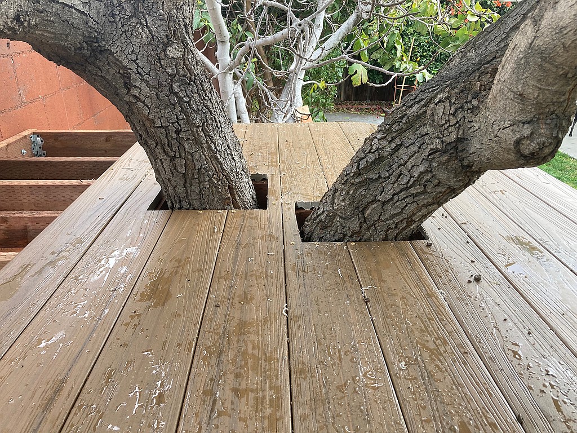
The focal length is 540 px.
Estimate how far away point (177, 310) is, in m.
0.926
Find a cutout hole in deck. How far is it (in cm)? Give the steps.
Location: (310, 207)
Endpoints: (294, 212), (428, 236)
Size in pixels = √((428 - 294)² + (236 - 212)²) = 136 px
Real size ≈ 31.0 cm
Depth = focal length × real size / size in pixels = 540 × 31.0 / 136 = 123.1 cm
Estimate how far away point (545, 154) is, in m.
0.850
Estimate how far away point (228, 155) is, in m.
1.186
